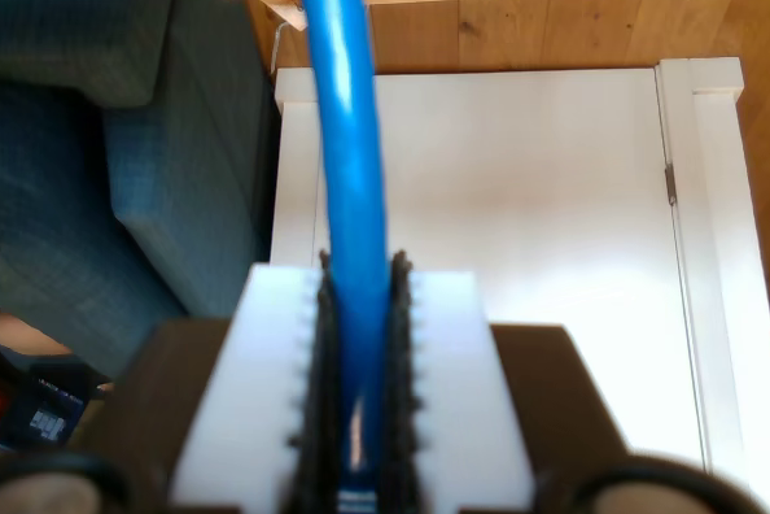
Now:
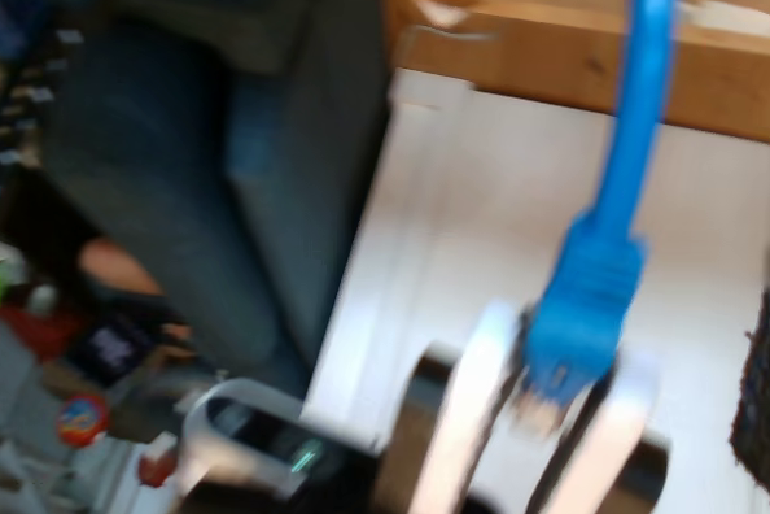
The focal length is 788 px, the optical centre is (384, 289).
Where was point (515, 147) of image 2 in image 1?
[408, 124]
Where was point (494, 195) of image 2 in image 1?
[398, 175]
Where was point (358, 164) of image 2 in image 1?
[255, 174]
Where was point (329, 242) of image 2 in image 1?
[244, 259]
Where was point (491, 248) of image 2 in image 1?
[407, 229]
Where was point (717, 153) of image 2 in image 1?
[601, 89]
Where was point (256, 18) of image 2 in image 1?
[110, 52]
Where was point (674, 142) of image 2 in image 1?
[559, 86]
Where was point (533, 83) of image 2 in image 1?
[411, 57]
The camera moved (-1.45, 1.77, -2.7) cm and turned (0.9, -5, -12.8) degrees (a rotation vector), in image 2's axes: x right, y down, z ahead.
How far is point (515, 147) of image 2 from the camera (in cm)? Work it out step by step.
Match in image 1: (408, 124)
Lens distortion: small
With the camera's turn undone = (408, 124) rotated by (-0.9, 5, 12.8) degrees = (511, 153)
Shift in y = 153 - 147 = 6 px, too small to triangulate
Depth ≈ 202.9 cm
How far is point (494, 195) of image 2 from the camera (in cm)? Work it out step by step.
Match in image 1: (398, 175)
Lens distortion: small
With the camera's turn undone = (398, 175) rotated by (-0.9, 5, 12.8) degrees = (490, 200)
Shift in y = 200 - 195 = 5 px, too small to triangulate
Depth ≈ 198.5 cm
